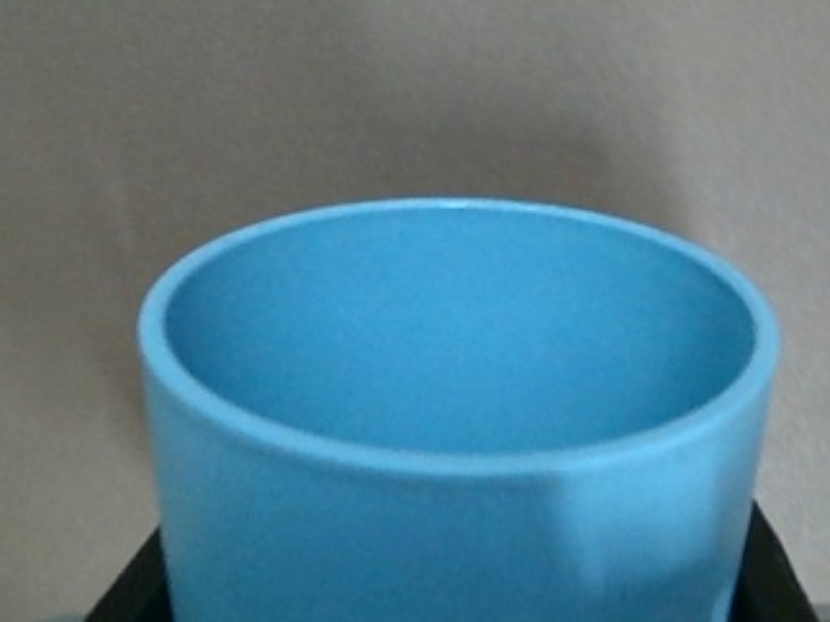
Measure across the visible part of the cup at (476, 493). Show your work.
Physical size ≈ 7.0 cm
Edges: (158, 493), (751, 493)
Size in the image = 751 − 158 = 593 px
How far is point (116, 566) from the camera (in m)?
0.178
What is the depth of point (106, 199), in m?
0.172
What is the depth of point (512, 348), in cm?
16.0
